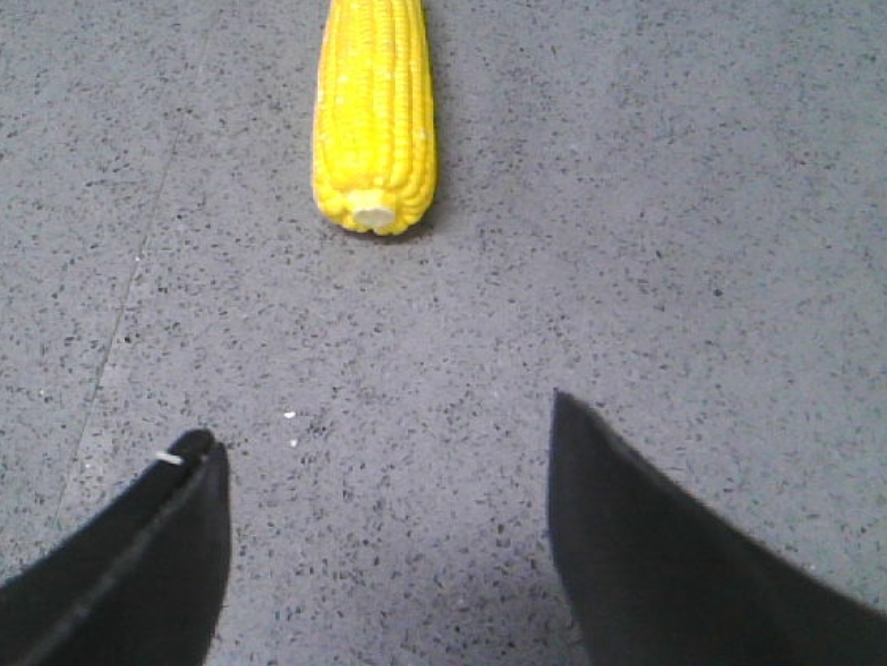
Aiming the tool tip at the cob near column 373, row 135 without moving forward requires 0.006 m left and 0.013 m up.
Looking down the gripper's axis, the fingertips are behind the cob near column 373, row 135 by 0.205 m.
